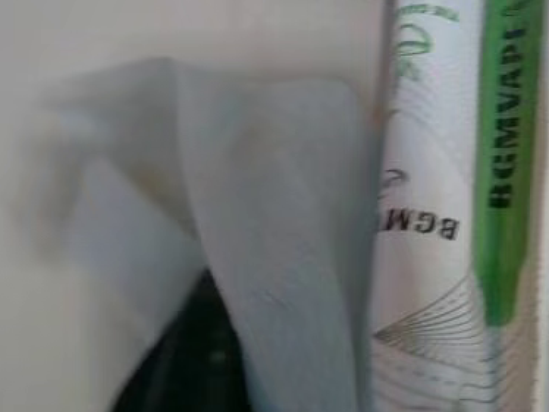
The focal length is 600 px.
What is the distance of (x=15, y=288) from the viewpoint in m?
0.099

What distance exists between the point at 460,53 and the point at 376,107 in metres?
0.017

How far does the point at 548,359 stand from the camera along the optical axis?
0.072m

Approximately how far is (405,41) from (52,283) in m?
0.068

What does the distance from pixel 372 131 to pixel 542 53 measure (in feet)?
0.100

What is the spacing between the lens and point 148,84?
0.327 ft

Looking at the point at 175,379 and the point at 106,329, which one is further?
the point at 106,329

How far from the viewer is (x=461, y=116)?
3.52 inches

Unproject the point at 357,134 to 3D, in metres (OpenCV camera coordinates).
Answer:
(0.013, -0.012, 0.095)

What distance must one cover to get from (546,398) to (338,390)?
0.026 meters

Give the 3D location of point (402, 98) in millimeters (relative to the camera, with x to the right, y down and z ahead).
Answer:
(20, -17, 90)

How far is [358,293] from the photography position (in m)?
0.082

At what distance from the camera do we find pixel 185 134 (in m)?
0.093

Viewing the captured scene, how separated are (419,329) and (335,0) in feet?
0.209

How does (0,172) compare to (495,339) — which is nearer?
(495,339)

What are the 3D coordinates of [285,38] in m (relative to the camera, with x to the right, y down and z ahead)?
(0.002, -0.030, 0.106)

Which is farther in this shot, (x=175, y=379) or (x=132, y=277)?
(x=132, y=277)

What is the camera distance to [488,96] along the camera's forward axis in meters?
0.092

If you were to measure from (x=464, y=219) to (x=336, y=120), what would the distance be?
0.026 meters

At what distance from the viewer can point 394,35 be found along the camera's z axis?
3.84 inches

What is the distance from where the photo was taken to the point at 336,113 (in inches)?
3.77
